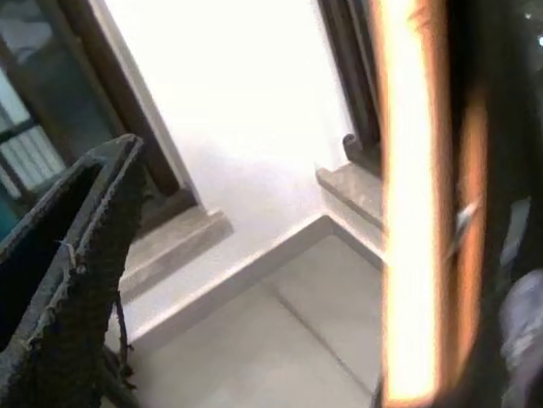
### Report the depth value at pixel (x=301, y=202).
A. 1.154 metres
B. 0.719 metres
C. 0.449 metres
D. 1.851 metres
D

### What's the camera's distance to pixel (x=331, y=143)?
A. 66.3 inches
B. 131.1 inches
A

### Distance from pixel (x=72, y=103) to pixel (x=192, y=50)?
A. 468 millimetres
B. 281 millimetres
B

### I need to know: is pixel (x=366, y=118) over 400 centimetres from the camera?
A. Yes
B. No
B

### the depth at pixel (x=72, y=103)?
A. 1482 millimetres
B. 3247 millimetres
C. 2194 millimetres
A

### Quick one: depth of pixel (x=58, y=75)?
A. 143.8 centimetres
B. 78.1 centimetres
A

